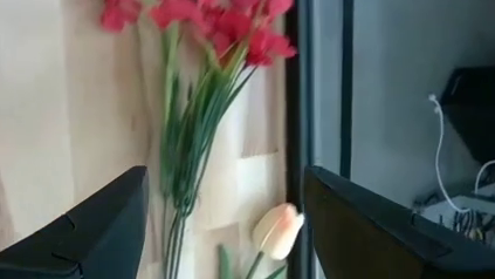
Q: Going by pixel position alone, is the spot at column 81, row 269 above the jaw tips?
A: No.
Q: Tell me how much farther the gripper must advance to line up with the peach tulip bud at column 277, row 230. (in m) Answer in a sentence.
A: The forward offset of the peach tulip bud at column 277, row 230 from the gripper's fingertips along the tool axis is 0.160 m.
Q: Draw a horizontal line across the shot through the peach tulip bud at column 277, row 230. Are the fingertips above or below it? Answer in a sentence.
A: The fingertips appear above the peach tulip bud at column 277, row 230 in the shot.
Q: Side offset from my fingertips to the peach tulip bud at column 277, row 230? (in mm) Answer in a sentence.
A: The lateral shift required before the jaws line up with the peach tulip bud at column 277, row 230 is 53 mm right.
